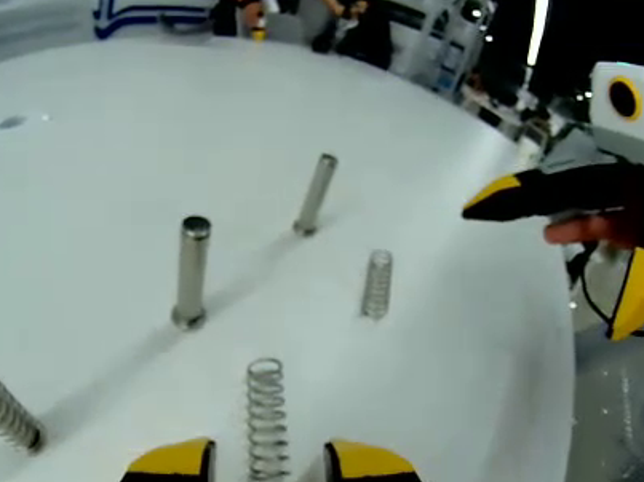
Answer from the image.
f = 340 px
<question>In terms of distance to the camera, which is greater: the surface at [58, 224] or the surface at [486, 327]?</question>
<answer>the surface at [486, 327]</answer>
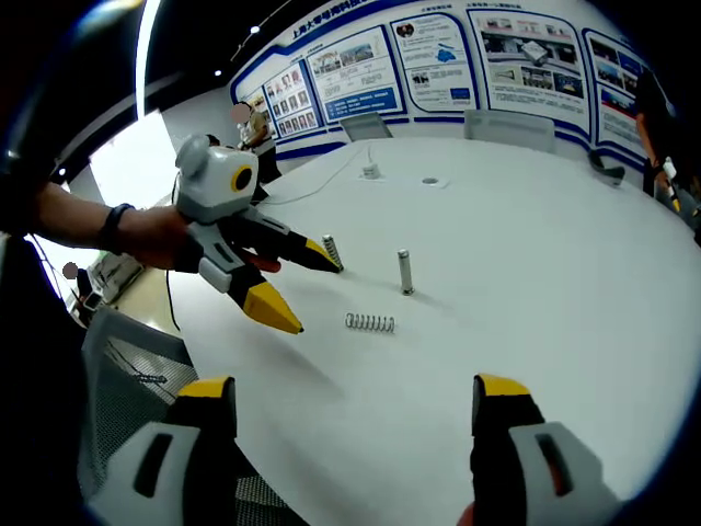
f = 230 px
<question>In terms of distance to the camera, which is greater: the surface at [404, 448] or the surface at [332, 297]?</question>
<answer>the surface at [332, 297]</answer>
